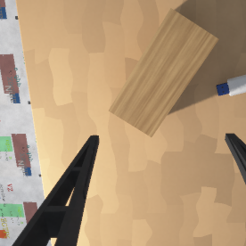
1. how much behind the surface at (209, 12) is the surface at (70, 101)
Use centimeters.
The surface at (70, 101) is 5.8 centimeters farther back.
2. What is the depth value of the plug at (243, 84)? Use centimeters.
Maybe 27.8 centimeters.
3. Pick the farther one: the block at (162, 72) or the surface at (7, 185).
It would be the surface at (7, 185).
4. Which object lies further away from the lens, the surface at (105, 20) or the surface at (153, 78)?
The surface at (105, 20) lies farther out.
